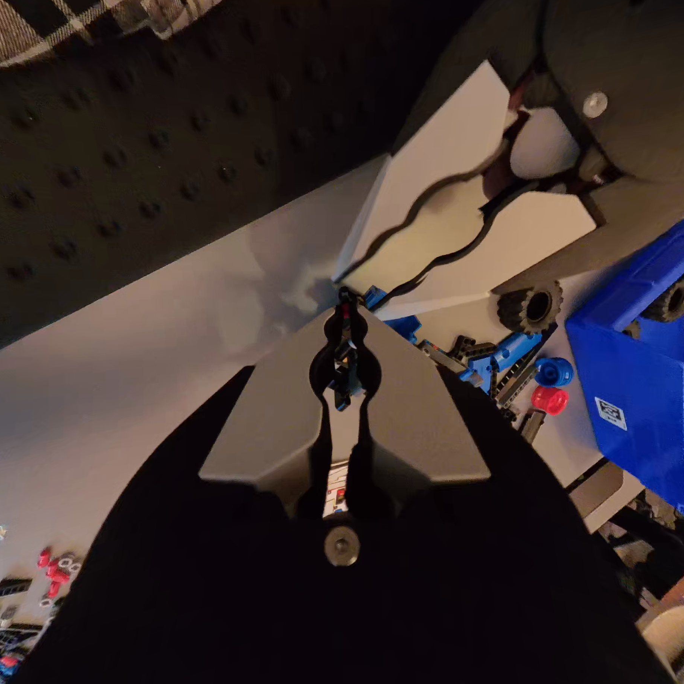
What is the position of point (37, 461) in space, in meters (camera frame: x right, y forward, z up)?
(-0.188, 0.190, -0.073)

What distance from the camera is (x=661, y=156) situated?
0.087 meters

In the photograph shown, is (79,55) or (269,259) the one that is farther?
(269,259)

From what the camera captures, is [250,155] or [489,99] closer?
[489,99]

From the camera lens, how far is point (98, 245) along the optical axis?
0.150 meters

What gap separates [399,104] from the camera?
17.7 cm

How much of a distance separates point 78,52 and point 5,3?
3.2 centimetres

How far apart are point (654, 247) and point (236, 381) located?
0.449 m

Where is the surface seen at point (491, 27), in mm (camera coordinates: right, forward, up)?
(47, 93, 100)

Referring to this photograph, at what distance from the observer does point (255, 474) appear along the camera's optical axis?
0.212ft

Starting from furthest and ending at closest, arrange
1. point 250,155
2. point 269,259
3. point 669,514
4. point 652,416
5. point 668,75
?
point 669,514 > point 652,416 > point 269,259 > point 250,155 > point 668,75

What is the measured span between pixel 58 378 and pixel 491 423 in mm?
229

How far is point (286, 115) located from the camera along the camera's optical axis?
15.9 cm

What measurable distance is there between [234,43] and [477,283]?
0.161 m

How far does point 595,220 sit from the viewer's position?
4.07 inches

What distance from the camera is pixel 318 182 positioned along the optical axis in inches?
7.08

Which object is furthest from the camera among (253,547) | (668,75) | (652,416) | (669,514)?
(669,514)

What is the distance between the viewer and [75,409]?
188mm

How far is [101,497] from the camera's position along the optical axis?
8.30 inches

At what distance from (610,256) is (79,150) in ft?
0.730

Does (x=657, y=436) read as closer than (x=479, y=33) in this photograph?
No

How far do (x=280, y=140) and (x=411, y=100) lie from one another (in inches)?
3.35

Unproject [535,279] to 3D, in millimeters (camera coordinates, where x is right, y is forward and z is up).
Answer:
(76, 117, 25)
